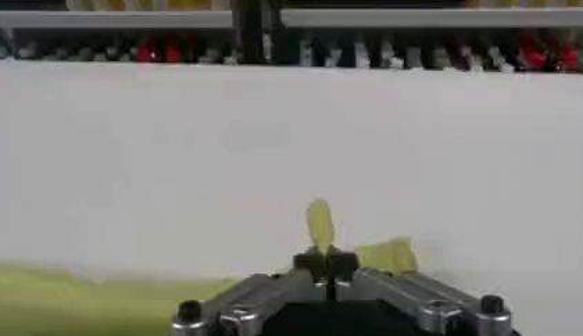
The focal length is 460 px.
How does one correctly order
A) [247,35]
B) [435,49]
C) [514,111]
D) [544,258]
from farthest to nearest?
1. [435,49]
2. [247,35]
3. [514,111]
4. [544,258]

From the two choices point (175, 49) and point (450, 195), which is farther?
point (175, 49)

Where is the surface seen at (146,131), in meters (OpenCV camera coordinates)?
(-0.151, -0.038, 0.488)

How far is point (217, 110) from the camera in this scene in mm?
522

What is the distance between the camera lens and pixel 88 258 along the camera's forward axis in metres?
0.334

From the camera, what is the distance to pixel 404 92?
54.3cm

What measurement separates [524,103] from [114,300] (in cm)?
46.2

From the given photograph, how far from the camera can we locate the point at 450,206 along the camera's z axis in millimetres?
366

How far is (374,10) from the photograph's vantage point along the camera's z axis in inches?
40.96

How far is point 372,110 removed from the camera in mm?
508

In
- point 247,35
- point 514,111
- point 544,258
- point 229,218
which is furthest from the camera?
point 247,35

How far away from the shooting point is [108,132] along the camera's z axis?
487 millimetres

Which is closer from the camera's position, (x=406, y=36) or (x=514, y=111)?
(x=514, y=111)

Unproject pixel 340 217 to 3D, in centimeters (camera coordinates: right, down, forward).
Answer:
(3.9, 3.9, 36.1)

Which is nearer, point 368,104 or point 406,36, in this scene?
point 368,104

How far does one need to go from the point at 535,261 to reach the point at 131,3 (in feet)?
3.572

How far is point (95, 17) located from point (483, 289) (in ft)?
3.648

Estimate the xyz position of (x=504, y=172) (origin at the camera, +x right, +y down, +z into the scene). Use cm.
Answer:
(19.0, 0.4, 40.0)

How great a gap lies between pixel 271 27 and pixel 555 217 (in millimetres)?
822

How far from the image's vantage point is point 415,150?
1.435 ft

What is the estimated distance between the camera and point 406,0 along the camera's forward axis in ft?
3.474

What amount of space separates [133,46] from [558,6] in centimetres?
112.7

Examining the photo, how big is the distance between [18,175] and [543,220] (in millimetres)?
452
